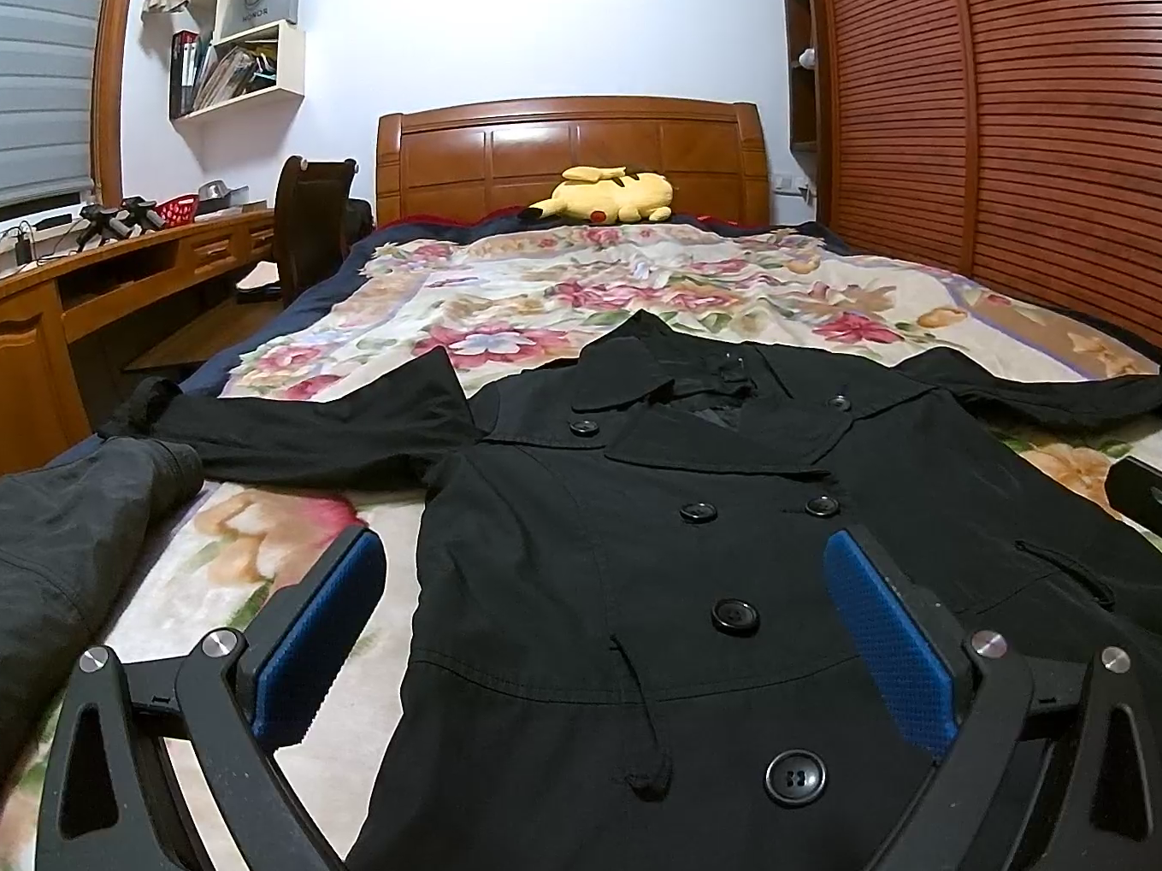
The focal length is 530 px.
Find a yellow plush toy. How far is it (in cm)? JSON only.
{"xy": [609, 197], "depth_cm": 161.4}
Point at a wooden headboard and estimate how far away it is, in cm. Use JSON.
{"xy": [575, 145], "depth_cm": 175.1}
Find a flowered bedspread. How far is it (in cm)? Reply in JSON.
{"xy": [532, 299], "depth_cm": 92.9}
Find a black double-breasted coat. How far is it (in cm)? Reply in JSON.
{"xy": [617, 538], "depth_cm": 29.8}
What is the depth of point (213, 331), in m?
1.12
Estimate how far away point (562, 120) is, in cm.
173.7
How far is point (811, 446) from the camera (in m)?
0.39
